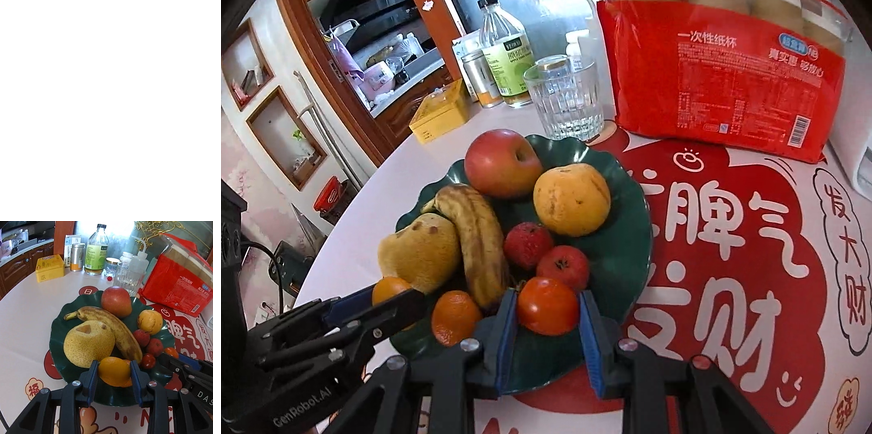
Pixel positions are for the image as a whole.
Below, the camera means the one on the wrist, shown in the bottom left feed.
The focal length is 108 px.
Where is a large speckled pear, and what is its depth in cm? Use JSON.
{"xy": [88, 343], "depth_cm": 12.4}
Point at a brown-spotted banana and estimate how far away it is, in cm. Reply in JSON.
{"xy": [121, 331], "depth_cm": 17.1}
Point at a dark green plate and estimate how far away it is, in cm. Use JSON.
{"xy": [57, 329], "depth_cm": 16.7}
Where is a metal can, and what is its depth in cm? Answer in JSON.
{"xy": [77, 257], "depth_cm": 29.9}
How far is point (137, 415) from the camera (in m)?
0.138
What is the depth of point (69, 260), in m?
0.337
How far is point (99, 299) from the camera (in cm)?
23.7
